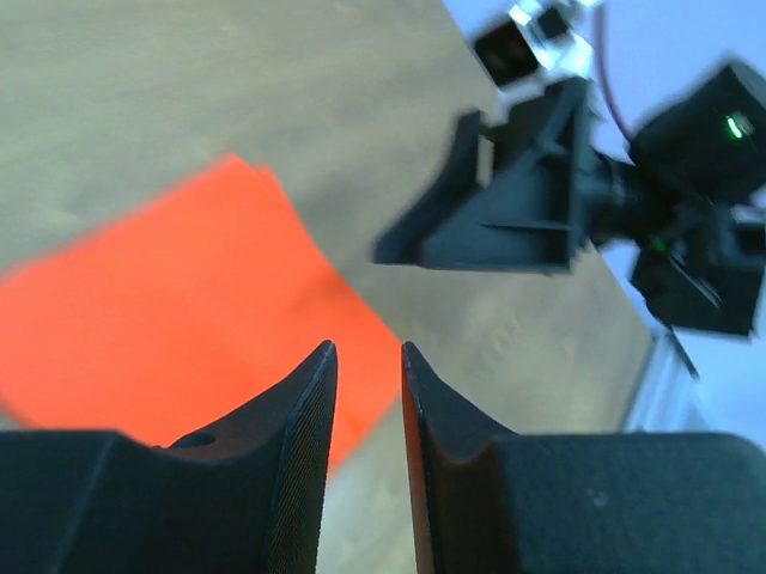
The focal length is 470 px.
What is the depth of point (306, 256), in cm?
36.7
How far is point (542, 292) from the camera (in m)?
0.551
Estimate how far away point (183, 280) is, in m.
0.305
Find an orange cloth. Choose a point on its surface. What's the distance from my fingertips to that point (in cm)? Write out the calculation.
Where the fingertips would meet: at (365, 351), depth ~ 14.9 cm
Orange cloth: at (141, 331), depth ~ 28.0 cm
Ahead = object depth - fingertip depth = 28.0 - 14.9 = 13.1 cm
Right of the fingertips ~ -14.0 cm
Down from the fingertips ~ 0.5 cm
Straight-line distance = sqrt(ahead**2 + right**2 + down**2) = sqrt(13.1**2 + (-14.0)**2 + 0.5**2) = 19.2 cm
